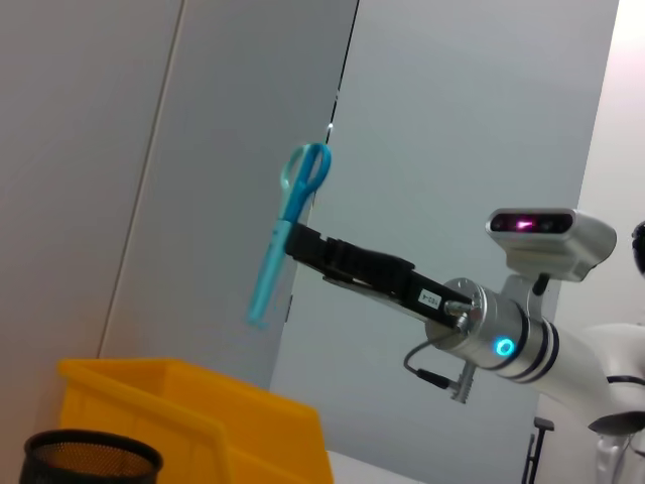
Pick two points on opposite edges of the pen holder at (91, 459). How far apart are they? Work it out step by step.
Physical span: about 8.2 cm
Opposite edges: (25, 456), (160, 456)
Apparent span = 160 - 25 = 135 px
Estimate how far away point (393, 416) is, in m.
0.92
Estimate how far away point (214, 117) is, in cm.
69.0
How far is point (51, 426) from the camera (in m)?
0.55
